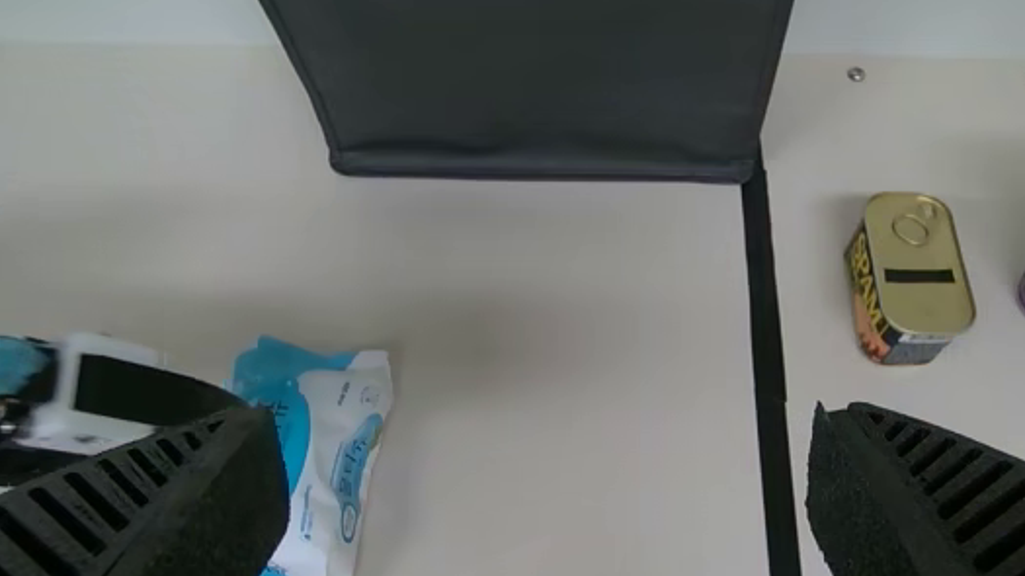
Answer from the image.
the small can at pixel <902, 260> width (centimetres):
6.5
the small can at pixel <902, 260> length estimate (centimetres):
10.9
